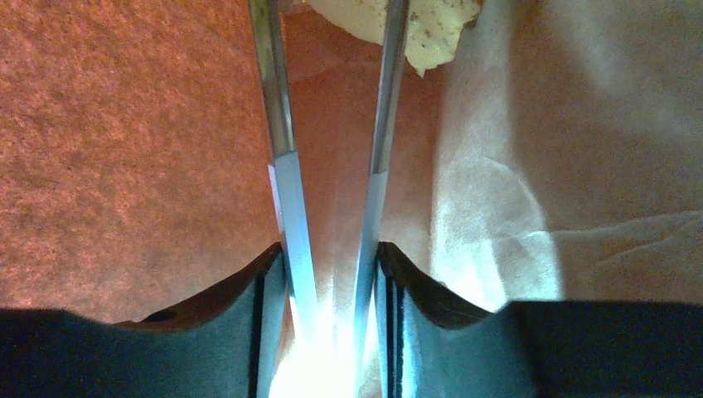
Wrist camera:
### please estimate depth for the spot at pixel column 244, row 347
[1] 2.9 inches
[2] 0.9 inches
[3] 0.5 inches
[4] 1.6 inches
[1]

### Estimate the distance from the camera to the spot at pixel column 518, row 318.
[1] 2.4 inches
[2] 0.4 inches
[3] 0.7 inches
[4] 1.3 inches
[4]

### how far away is the spot at pixel column 294, row 288 from the camera in this shot
[1] 4.7 inches
[2] 2.8 inches
[1]

